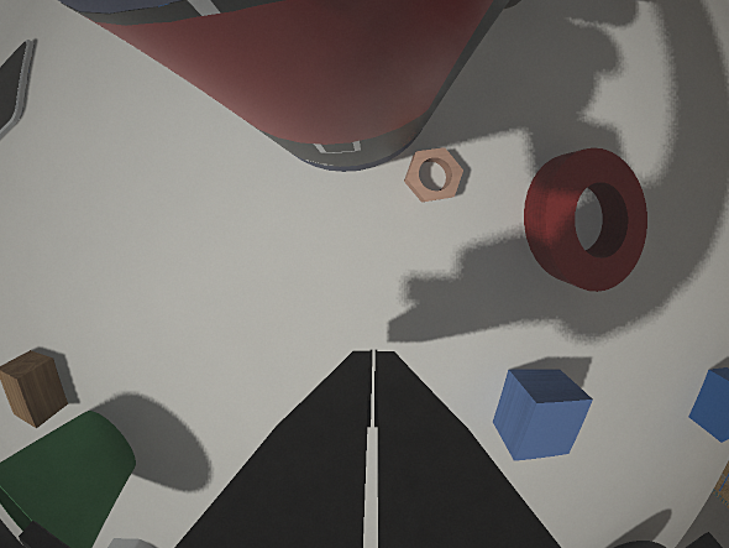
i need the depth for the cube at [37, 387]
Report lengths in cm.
Depth: 12.6 centimeters.
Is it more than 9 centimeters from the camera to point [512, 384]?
yes
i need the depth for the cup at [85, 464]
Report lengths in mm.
Estimated at 113 millimeters.
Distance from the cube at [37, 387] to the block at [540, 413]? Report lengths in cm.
Close to 29.4 centimeters.
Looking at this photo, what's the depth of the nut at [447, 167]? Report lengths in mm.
That's 116 millimeters.
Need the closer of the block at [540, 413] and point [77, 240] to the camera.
the block at [540, 413]
